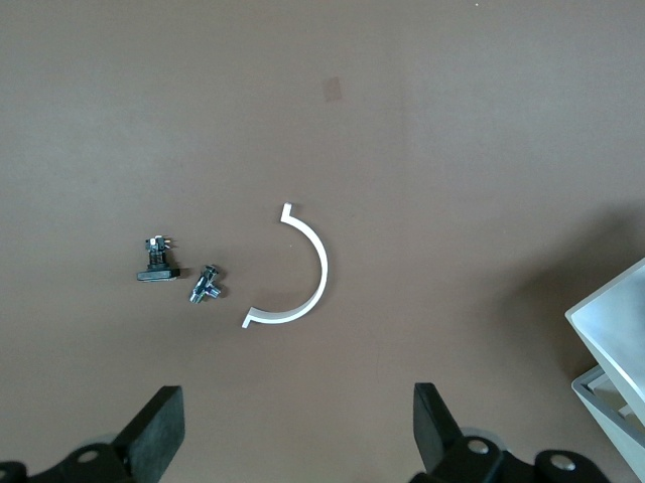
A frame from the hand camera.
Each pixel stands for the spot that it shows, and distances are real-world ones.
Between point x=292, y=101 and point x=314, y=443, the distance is 0.525m.
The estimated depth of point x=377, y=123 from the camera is 0.532m.
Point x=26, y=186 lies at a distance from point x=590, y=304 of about 0.751m.
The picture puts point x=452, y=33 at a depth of 0.508m.
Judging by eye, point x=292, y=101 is 0.529m from the camera.
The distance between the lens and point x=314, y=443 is 0.625m.
